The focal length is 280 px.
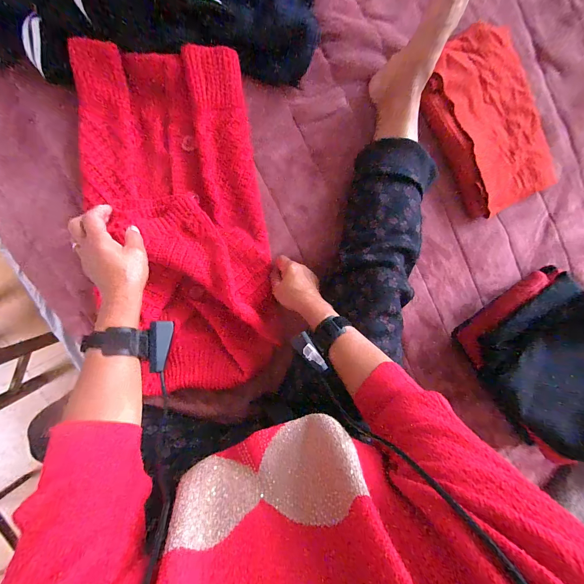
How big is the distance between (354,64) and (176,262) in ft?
1.549

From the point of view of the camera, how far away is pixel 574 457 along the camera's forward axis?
0.543 meters

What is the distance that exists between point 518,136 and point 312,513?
721 millimetres

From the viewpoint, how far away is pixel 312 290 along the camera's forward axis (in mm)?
465

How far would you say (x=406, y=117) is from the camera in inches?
19.00

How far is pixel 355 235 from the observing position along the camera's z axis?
467 millimetres

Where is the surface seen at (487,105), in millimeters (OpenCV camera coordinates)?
(375, -359, 535)

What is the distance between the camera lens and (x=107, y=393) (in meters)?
0.325

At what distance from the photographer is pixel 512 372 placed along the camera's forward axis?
0.559 meters

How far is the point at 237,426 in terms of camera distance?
0.484m

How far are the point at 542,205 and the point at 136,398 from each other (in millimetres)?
823

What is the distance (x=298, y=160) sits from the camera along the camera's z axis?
0.538 metres

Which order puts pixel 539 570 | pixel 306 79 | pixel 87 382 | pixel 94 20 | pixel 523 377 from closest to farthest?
pixel 539 570 → pixel 87 382 → pixel 94 20 → pixel 306 79 → pixel 523 377

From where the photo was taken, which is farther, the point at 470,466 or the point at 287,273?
the point at 287,273

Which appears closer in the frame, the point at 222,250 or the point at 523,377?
the point at 222,250

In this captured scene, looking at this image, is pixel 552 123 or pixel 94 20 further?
pixel 552 123

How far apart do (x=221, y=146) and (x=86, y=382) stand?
1.349 feet

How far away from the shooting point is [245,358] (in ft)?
1.676

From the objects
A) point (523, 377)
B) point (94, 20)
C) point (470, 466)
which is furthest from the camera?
point (523, 377)

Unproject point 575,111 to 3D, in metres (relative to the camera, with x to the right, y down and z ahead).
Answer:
(0.589, -0.375, 0.580)

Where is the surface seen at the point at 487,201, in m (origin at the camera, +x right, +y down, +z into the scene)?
(0.373, -0.172, 0.531)

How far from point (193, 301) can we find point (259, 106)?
374 mm

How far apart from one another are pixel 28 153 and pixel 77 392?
0.412 m
